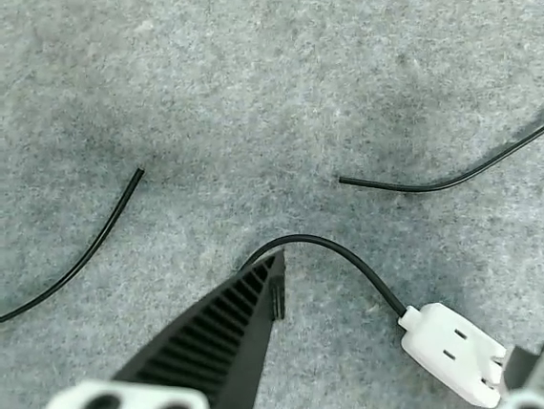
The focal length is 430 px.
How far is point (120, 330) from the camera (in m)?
0.239
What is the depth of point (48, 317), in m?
0.242
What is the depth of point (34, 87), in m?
0.260
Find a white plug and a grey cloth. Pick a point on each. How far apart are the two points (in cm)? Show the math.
White plug: pixel (459, 355), depth ≈ 20.9 cm
Grey cloth: pixel (251, 92), depth ≈ 25.3 cm
Gap in the image plane ≈ 17.4 cm
Depth gap = 25.3 − 20.9 = 4.4 cm
Total distance = √(gap in the image plane² + depth gap²) = √(17.4² + 4.4²) = 17.9 cm
